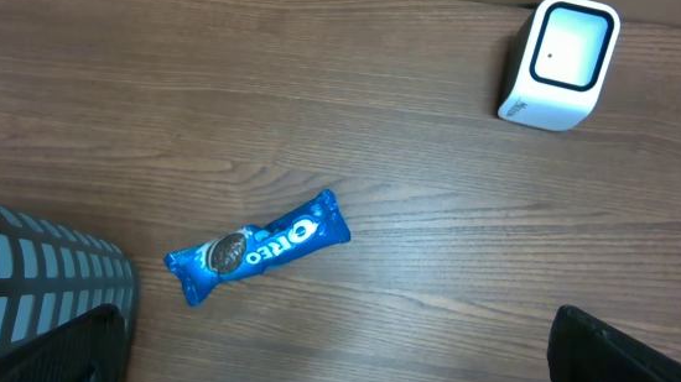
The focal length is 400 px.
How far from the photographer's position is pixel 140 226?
453 millimetres

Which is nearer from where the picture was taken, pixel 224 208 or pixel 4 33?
pixel 224 208

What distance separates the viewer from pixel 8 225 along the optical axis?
0.791 ft

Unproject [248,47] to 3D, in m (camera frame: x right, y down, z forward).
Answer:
(-0.115, -0.179, 0.497)

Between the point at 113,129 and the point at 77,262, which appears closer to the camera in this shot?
the point at 77,262

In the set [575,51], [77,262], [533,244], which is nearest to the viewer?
[77,262]

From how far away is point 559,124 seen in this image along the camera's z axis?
1.530 ft

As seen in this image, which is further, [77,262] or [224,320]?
[224,320]

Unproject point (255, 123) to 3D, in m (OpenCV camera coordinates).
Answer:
(-0.102, -0.082, 0.479)

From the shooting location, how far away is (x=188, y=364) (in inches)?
16.91

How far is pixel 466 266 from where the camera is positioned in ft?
1.496

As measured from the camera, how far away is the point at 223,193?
0.463 m

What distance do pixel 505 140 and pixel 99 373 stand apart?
48.2 centimetres

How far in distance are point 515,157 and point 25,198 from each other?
578 millimetres

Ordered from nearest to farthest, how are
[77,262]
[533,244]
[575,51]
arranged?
[77,262]
[575,51]
[533,244]

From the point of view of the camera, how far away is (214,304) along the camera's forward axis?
0.441 m

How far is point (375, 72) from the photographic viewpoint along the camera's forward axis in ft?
1.624

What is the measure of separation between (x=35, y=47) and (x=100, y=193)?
21.3 centimetres

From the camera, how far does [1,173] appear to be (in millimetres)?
460

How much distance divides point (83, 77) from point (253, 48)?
0.695ft

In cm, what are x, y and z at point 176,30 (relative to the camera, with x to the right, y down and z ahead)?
(-20.7, -20.3, 49.8)

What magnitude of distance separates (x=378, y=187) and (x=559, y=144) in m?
0.225

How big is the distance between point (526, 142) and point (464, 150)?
76 millimetres
